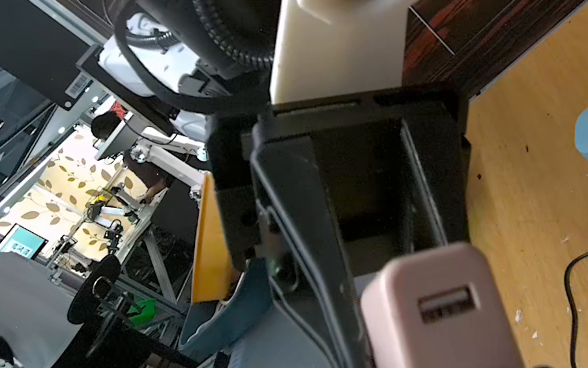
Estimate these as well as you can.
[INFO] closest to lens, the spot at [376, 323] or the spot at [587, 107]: The spot at [376, 323].
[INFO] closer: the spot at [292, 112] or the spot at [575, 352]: The spot at [292, 112].
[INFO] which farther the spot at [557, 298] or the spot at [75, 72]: The spot at [75, 72].
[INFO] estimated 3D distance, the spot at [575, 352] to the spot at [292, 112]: 30.2 cm.
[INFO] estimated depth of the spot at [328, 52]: 14.1 cm.
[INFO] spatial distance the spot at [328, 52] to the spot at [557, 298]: 32.0 cm.
